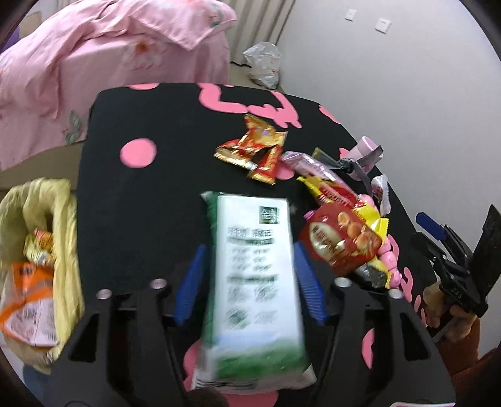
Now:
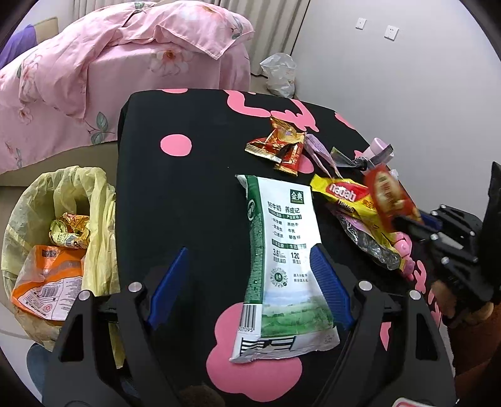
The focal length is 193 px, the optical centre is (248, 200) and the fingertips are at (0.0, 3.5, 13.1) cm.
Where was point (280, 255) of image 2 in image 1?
[239, 294]
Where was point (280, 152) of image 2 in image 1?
[255, 157]
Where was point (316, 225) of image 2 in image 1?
[291, 250]
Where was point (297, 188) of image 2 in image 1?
[269, 204]
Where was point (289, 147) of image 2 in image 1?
[266, 151]
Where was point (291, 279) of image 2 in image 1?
[252, 320]
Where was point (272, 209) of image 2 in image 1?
[233, 237]
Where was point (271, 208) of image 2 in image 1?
[231, 235]
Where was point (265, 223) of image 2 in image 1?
[221, 256]
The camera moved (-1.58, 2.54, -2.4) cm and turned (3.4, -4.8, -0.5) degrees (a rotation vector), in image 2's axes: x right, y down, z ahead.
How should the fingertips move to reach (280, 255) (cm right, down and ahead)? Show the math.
Same point in image 1: (239, 294)
Lens distortion: too large to triangulate
Depth ≈ 13.5 cm
Right of the camera ≈ 2.4 cm
Down from the camera ≈ 4.0 cm
Offset = (right, down, depth) - fingertips = (2.4, 4.0, 13.5) - (0.0, 3.5, 13.1) = (2.4, 0.5, 0.4) cm
Is that point where the fingertips would close? maybe
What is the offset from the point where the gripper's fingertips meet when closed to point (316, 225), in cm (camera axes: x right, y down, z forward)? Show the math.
Same point in image 1: (291, 250)
Lens distortion: small
Without the rotation = (291, 250) rotated by (-3.4, 4.8, 0.5) degrees = (309, 264)
Shift in y = 264 - 225 = 39 px
Pixels from centre = 264 - 200 = 64 px
Depth = (focal length × move down - pixels from centre × move ahead) / shift = (193 × 2.54 - 64 × (-2.4)) / 39 = (490.22 - (-153.6)) / 39 = 643.82 / 39 = 16.5 cm
Right of the camera ≈ 6.1 cm
Down from the camera ≈ 2.3 cm
Offset = (right, down, depth) - fingertips = (6.1, 2.3, 16.5) - (0.0, 3.5, 13.1) = (6.1, -1.2, 3.4) cm
Is that point where the fingertips would close? no
